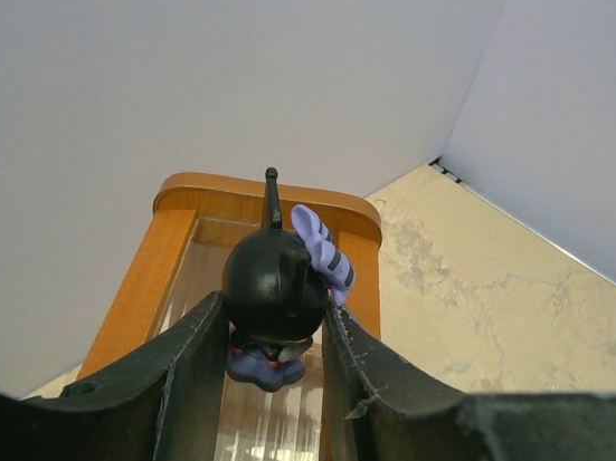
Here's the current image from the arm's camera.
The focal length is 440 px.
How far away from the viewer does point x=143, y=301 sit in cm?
Somewhere near 16.4 cm.

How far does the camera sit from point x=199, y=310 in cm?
12.1 cm or so.

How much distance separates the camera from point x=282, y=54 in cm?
About 39.4 cm from the camera.

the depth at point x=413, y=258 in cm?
Around 60.4 cm.

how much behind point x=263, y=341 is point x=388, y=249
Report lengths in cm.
by 49.0 cm

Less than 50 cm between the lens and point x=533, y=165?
No.

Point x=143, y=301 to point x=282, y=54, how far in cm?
I'd say 29.9 cm.

